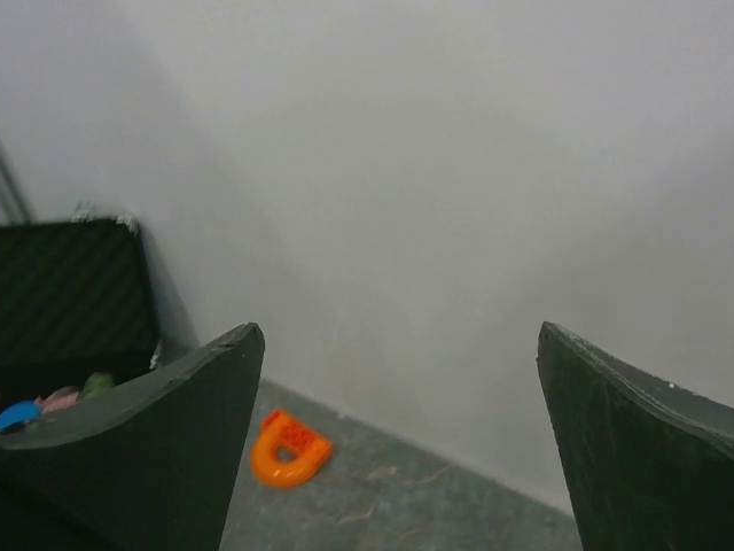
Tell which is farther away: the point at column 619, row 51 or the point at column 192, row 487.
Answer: The point at column 619, row 51
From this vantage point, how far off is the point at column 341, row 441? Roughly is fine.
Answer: 65cm
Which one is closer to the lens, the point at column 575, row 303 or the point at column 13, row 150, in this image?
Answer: The point at column 575, row 303
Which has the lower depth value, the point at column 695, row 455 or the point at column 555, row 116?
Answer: The point at column 695, row 455
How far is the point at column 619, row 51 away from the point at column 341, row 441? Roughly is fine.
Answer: 54cm
